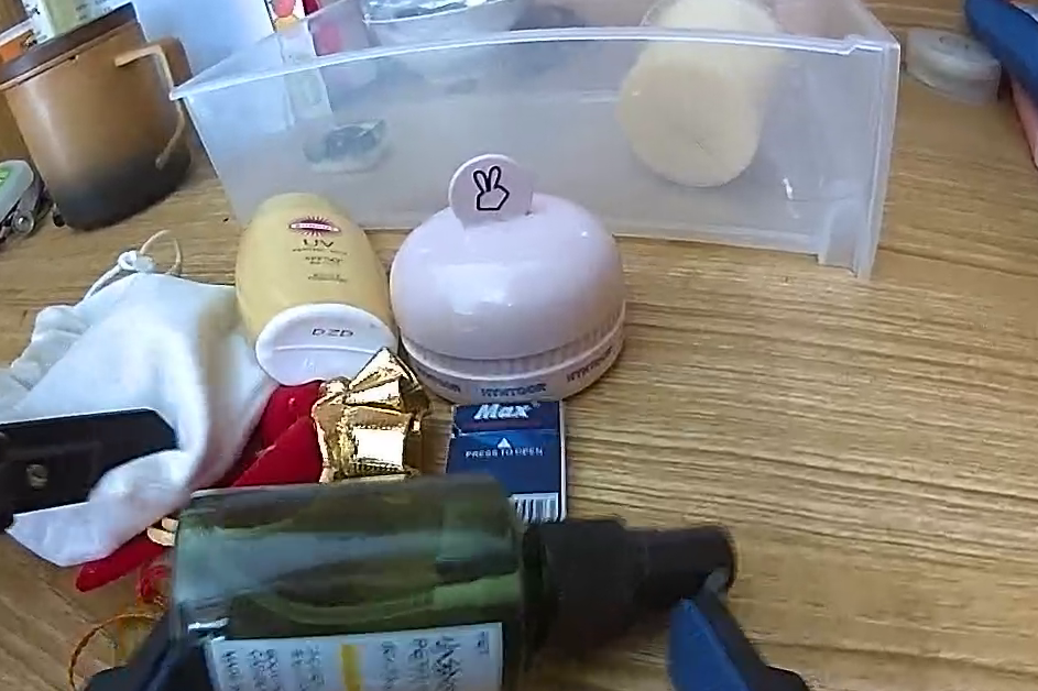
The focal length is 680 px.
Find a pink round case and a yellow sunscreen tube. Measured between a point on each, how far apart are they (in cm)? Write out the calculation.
Pink round case: pixel (509, 298), depth ≈ 15.4 cm
Yellow sunscreen tube: pixel (314, 286), depth ≈ 17.7 cm
Offset in the image plane ≈ 5.0 cm
Depth offset = 17.7 - 15.4 = 2.3 cm
Distance = √(offset in the image plane² + depth offset²) = √(5.0² + 2.3²) = 5.5 cm
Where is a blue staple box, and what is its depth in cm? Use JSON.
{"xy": [509, 447], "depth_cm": 15.6}
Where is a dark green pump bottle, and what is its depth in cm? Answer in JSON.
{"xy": [367, 589], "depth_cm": 9.5}
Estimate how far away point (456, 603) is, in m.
0.095
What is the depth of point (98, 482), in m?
0.140
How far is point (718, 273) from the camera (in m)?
0.199
